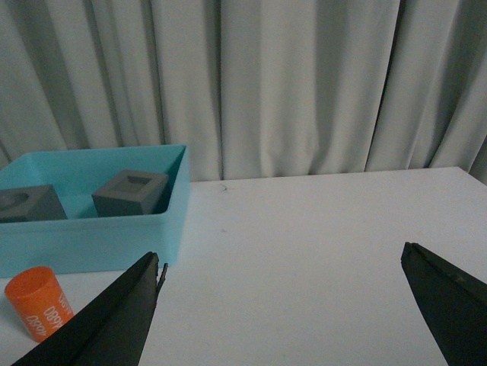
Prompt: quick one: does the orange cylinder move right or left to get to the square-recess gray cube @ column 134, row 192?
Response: Right.

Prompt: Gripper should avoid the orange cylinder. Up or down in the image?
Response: Up.

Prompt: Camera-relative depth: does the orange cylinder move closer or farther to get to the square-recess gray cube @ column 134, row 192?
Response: Farther.

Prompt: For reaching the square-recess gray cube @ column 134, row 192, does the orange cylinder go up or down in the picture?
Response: Up.

